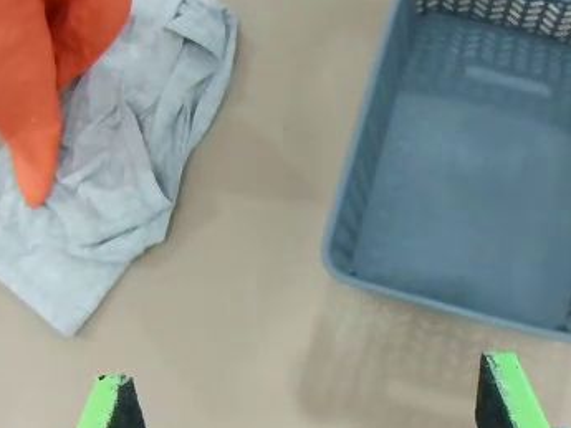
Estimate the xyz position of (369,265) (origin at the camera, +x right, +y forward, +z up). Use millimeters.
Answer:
(74, 522, -45)

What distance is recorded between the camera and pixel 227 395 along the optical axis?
0.527m

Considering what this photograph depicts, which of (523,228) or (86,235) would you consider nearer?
(523,228)

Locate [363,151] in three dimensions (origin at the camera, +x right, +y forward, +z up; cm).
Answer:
(5.8, 45.1, 4.8)

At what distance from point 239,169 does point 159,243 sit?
4.07 inches

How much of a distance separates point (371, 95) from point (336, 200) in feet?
0.274

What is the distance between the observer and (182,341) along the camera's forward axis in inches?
21.39

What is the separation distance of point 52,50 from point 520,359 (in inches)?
19.81

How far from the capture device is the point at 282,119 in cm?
56.9

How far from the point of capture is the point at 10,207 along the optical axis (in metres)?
0.578

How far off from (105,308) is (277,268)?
174 millimetres

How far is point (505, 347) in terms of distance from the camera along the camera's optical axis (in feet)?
1.616

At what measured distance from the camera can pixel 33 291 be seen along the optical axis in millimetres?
561

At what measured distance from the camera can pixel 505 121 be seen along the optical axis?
0.528 metres

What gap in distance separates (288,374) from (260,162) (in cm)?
19.7

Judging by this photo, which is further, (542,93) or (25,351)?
(25,351)

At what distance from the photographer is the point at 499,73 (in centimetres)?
53.8

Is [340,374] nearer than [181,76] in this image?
Yes

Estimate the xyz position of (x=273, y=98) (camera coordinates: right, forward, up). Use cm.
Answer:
(-1.2, 57.5, 11.2)

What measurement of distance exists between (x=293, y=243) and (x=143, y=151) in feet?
0.542

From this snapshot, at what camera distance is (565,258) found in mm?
494
